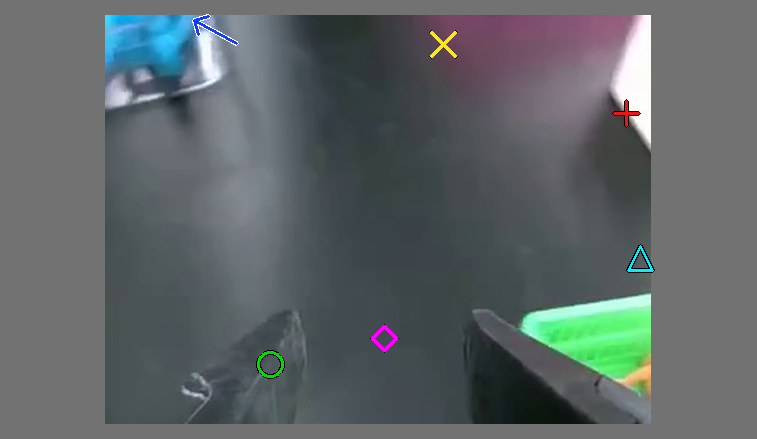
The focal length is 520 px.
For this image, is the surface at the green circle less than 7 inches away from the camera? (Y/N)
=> Y
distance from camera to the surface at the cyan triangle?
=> 13.1 inches
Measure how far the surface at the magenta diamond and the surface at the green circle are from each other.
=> 8.8 inches
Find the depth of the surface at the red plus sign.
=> 16.0 inches
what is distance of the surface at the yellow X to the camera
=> 17.6 inches
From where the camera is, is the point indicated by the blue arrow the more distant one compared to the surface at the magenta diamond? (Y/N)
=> Y
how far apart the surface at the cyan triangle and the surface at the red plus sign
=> 5.1 inches
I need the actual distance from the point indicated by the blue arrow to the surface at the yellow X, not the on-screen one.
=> 8.4 inches
